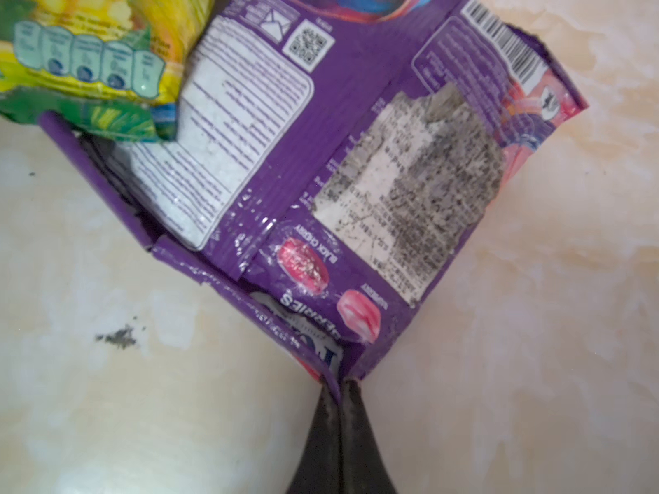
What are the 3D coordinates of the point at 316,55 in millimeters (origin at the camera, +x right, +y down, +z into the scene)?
(-4, -55, 82)

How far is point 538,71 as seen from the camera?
9.1cm

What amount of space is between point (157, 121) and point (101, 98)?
1.7cm

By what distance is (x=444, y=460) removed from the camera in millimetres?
99

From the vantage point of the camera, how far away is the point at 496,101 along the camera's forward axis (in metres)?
0.09

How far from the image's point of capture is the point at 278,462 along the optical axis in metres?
0.10

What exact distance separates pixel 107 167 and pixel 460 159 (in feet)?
0.37

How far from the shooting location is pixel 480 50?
0.09 m

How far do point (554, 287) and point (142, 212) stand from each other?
0.15 meters

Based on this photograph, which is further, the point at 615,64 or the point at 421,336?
the point at 615,64

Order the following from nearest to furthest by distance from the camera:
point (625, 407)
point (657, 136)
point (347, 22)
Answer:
1. point (347, 22)
2. point (625, 407)
3. point (657, 136)

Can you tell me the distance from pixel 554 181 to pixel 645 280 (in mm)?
53

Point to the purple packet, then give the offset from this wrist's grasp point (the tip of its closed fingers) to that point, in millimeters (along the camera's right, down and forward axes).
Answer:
[340, 149], offset (1, -74, -15)

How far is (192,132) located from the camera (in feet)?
0.28

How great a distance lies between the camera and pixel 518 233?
115mm

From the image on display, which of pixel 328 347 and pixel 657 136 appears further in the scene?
pixel 657 136

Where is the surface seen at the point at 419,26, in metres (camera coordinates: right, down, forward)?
(0.029, -0.067, 0.085)

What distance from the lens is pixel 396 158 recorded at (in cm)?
8.3
